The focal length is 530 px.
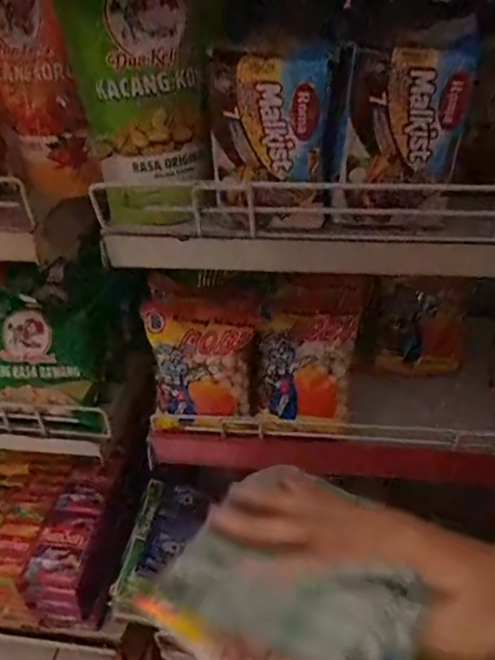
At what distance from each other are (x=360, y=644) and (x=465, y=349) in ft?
1.431

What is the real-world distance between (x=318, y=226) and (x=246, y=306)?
0.580 feet

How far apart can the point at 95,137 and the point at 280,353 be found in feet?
0.864

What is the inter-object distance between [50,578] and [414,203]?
0.592 m

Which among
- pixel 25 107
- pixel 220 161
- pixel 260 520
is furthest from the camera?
pixel 25 107

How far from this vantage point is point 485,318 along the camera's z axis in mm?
542

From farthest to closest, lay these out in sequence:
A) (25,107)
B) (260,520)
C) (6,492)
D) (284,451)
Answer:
(6,492)
(284,451)
(25,107)
(260,520)

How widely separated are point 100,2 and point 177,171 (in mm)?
109

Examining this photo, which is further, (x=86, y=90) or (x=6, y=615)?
(x=6, y=615)

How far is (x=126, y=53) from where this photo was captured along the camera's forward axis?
33.0 cm

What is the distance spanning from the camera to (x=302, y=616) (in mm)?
207

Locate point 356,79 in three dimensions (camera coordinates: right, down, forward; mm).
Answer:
(65, -149, 313)

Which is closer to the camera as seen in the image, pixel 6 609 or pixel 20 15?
pixel 20 15

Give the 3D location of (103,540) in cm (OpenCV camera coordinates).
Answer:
(-18.6, 27.2, 68.0)

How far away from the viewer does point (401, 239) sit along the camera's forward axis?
0.376 meters

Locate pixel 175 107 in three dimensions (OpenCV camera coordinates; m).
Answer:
(-0.050, -0.153, 0.362)

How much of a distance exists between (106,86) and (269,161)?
11.7cm

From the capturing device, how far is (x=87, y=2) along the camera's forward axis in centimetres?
31.4

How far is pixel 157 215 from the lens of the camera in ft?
1.277

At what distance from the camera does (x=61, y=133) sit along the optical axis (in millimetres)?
409

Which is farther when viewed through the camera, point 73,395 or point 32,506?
point 32,506

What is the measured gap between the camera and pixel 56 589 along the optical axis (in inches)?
24.98

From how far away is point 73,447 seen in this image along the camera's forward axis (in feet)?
1.921
